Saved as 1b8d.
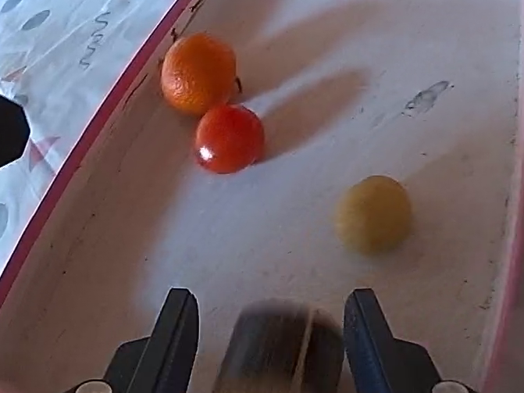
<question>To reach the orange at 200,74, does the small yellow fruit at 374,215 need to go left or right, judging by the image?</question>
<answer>left</answer>
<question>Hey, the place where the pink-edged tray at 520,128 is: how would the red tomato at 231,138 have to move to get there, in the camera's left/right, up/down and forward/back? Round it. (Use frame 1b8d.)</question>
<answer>0.11 m right, 0.00 m up, 0.04 m back</answer>
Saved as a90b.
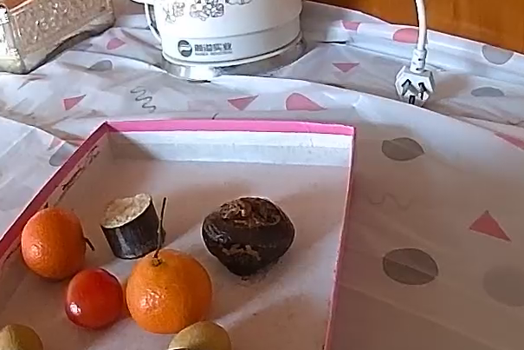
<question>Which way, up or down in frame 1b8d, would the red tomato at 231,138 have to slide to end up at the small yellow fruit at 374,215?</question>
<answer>down</answer>
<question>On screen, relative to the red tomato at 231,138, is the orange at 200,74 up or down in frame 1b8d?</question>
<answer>up</answer>
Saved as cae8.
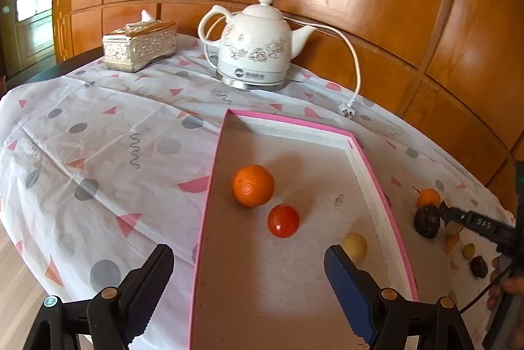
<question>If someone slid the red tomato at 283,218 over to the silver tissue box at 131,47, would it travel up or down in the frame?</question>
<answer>up</answer>
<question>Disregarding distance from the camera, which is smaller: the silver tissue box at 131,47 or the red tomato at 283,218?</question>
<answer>the red tomato</answer>
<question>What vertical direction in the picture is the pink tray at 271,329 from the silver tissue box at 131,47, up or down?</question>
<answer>down</answer>
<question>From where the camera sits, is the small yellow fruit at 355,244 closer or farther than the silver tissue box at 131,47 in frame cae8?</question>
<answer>closer</answer>
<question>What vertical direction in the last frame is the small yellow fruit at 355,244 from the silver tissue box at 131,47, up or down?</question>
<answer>down</answer>
